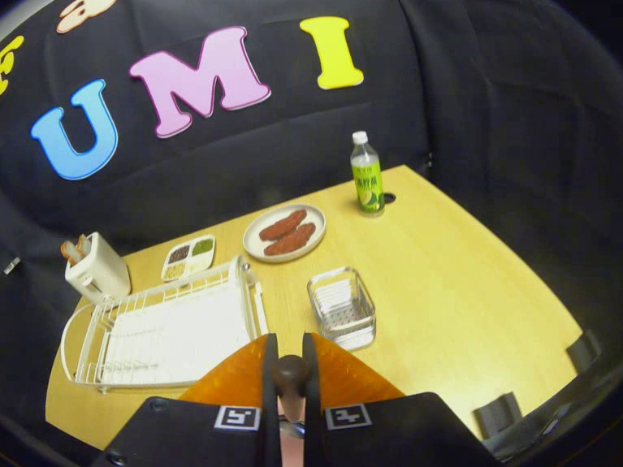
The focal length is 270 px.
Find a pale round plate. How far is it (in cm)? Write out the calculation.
Position in the image: (255, 245)
Edges: (243, 247), (325, 220)
Size in the image = √((325 − 243)² + (247 − 220)²) = 86 px
Real size ≈ 19.7 cm
Depth = focal length × real size / size in the image = 270 × 19.7 / 86 = 61.8 cm
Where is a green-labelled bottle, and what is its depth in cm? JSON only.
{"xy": [363, 156], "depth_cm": 50.0}
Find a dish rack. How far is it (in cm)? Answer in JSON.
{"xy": [161, 335], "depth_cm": 45.1}
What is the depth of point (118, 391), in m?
0.34
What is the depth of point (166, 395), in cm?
32.9
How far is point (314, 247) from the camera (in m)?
0.55
